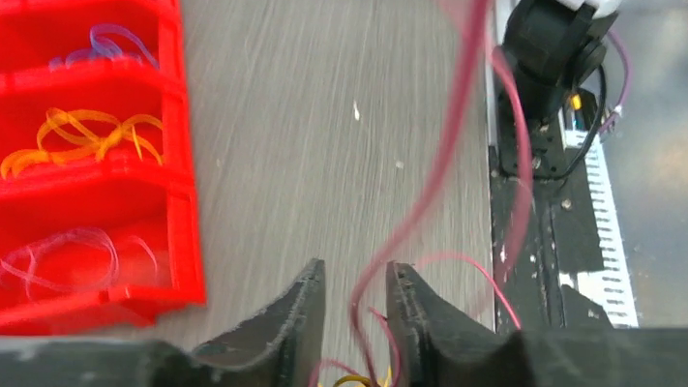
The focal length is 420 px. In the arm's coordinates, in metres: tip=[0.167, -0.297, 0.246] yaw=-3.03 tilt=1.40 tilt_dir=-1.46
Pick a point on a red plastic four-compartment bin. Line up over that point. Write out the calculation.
Red plastic four-compartment bin: at (123, 193)
Where the gripper would land: (366, 379)
Offset right in the picture ~ -0.213 m
Offset up in the picture ~ 0.146 m
Picture right, in the arm's axes = (cos(yaw), sin(yaw)) = (cos(-3.03), sin(-3.03)) = (-0.994, -0.111)
Picture up, in the arm's axes = (-sin(yaw), cos(yaw)) = (0.111, -0.994)
Move = offset right * picture right + offset up * picture up = -0.213 * (-0.994, -0.111) + 0.146 * (0.111, -0.994) = (0.228, -0.121) m
New position = tip + move = (0.167, -0.297) + (0.228, -0.121) = (0.395, -0.418) m
Distance to move = sqrt(0.228**2 + (-0.121)**2) = 0.258 m
Lined up to begin with (within 0.02 m)? 0.258 >= 0.02, so no
